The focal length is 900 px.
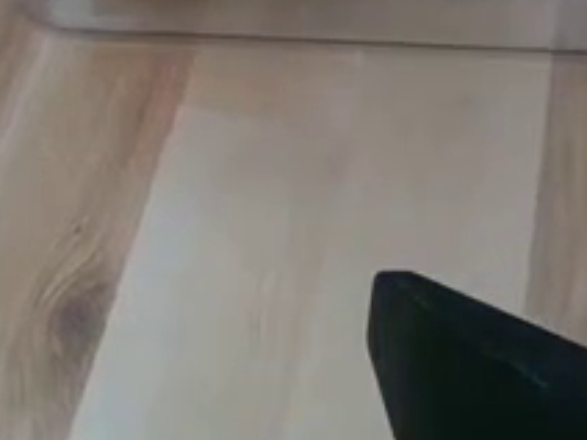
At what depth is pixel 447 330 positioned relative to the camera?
0.310 ft

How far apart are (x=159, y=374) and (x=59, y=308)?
0.096ft

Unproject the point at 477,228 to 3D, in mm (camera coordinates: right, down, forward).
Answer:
(40, 1, 223)

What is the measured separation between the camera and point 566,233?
0.223 m

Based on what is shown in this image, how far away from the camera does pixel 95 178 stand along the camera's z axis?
0.745 ft

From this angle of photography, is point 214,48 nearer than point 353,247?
No

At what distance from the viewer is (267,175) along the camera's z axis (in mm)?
229

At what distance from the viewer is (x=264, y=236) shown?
0.221m

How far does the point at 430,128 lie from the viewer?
9.29 inches

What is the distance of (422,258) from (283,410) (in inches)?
1.90

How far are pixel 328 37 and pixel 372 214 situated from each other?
0.052 m

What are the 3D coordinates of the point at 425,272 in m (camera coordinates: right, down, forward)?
(0.028, 0.012, 0.218)

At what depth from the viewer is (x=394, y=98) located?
0.240m

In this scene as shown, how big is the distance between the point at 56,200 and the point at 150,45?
0.053m

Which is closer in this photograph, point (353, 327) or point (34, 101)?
point (353, 327)

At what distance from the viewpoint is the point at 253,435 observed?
0.200m

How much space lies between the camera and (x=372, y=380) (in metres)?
0.207

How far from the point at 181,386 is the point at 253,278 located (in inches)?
1.21

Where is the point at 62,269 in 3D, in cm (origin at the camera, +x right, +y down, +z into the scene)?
(-5.6, 1.3, 21.6)

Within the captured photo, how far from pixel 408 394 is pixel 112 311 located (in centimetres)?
12.1
